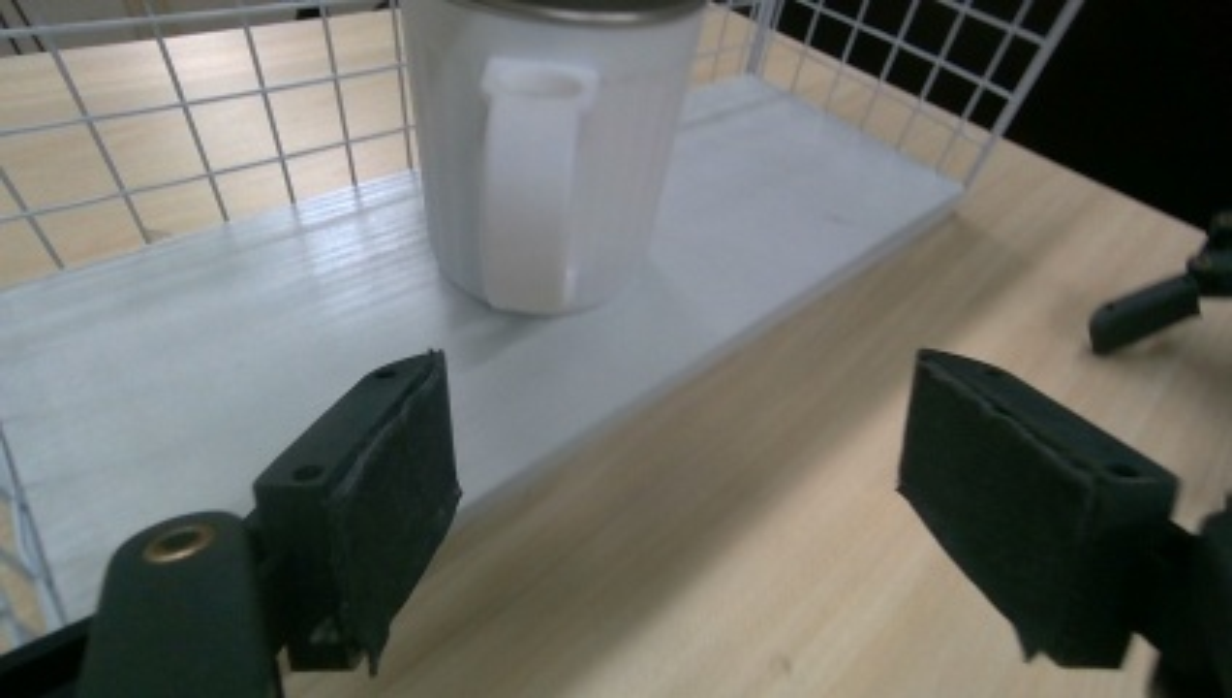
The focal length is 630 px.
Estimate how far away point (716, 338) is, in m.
0.23
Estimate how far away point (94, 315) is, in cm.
19.6
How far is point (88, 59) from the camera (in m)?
0.34
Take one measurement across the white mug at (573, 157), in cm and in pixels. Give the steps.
Actual size ≈ 7.8 cm
Edges: (422, 157), (669, 157)
Apparent size = 669 - 422 = 247 px
